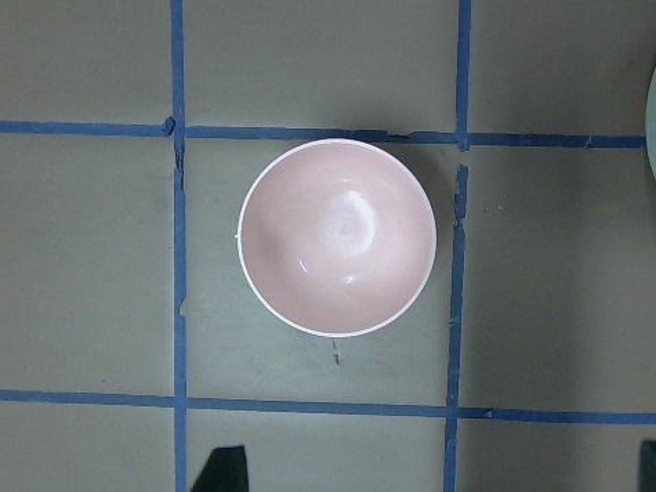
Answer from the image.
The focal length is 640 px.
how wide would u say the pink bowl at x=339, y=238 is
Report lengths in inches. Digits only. 5.8
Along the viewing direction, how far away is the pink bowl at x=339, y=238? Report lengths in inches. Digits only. 21.2
